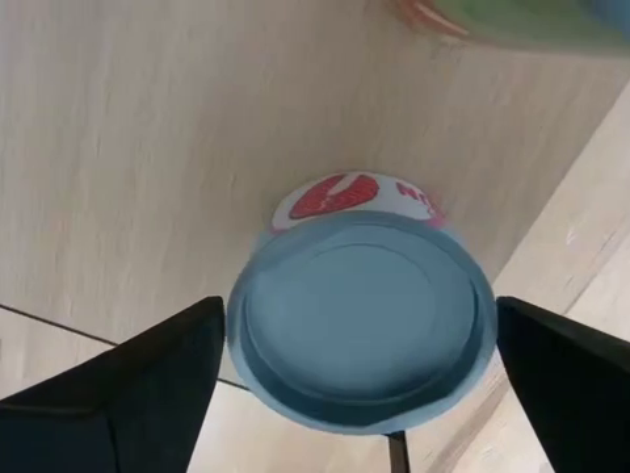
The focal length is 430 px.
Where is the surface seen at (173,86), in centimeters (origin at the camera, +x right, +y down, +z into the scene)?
(-5.0, -5.3, 15.2)

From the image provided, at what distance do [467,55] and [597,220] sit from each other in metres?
0.084

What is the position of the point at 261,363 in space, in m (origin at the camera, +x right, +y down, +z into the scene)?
(-0.014, 0.033, 0.110)

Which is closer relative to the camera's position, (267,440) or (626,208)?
(626,208)

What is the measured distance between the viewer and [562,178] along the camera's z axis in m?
0.158

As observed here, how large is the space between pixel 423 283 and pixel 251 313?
43mm

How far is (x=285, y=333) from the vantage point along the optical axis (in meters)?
0.107

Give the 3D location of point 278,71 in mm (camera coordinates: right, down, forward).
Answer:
(-12, -57, 148)

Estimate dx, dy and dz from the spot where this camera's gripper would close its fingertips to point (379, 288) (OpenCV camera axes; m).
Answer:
(0.003, -0.007, -0.007)

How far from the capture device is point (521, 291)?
180mm

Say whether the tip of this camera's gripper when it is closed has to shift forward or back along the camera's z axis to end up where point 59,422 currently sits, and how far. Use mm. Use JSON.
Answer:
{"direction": "back", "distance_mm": 59}

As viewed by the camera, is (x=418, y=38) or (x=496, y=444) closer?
(x=418, y=38)

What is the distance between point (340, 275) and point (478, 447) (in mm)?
179

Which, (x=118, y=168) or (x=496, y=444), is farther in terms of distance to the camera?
(x=496, y=444)

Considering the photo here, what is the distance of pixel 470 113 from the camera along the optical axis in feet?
0.493

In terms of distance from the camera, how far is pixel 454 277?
99 mm

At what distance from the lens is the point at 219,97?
153mm

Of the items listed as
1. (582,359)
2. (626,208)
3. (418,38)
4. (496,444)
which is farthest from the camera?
(496,444)

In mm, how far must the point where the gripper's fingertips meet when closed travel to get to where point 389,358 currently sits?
13

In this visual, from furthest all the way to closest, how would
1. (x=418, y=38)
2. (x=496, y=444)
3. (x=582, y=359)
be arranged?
(x=496, y=444) > (x=418, y=38) > (x=582, y=359)

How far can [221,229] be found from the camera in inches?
6.89

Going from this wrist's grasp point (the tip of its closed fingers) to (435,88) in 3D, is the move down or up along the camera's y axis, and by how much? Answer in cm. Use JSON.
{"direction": "up", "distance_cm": 7.1}

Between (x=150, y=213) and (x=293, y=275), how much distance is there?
0.316 ft

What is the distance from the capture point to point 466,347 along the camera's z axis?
0.339 ft

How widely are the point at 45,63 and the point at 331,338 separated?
0.139 metres

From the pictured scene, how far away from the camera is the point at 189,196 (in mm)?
170
